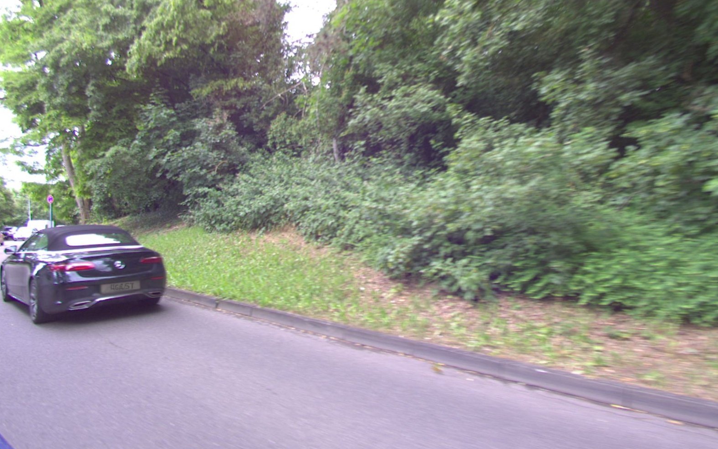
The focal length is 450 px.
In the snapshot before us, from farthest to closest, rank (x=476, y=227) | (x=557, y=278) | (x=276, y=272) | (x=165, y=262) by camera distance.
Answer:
(x=276, y=272) → (x=165, y=262) → (x=476, y=227) → (x=557, y=278)

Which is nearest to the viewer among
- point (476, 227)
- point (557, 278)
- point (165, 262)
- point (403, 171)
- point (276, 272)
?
point (557, 278)

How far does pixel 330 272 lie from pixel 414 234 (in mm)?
1688

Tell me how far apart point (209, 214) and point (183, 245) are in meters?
1.57

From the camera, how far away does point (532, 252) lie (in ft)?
18.4

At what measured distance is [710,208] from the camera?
483cm

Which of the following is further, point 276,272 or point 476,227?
point 276,272

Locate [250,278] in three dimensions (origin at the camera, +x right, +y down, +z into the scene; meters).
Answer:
(-1.96, 0.94, 8.13)

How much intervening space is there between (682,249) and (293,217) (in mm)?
8004

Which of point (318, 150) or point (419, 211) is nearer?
point (419, 211)

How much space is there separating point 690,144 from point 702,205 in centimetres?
65

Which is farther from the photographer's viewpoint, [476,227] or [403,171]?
[403,171]

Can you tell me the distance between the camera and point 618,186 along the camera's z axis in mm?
6452

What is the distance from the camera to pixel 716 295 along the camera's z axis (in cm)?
428

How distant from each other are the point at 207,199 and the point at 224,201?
8.80 ft

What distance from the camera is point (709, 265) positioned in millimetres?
4494

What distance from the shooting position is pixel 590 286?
16.9ft

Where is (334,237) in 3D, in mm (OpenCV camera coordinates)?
(-498, 254, 9307)

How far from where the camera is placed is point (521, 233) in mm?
5959

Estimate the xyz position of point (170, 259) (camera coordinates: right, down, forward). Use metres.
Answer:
(-2.81, 0.51, 6.69)

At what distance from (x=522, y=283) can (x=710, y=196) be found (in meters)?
2.14

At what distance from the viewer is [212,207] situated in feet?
45.9

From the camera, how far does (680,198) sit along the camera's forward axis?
5083 millimetres
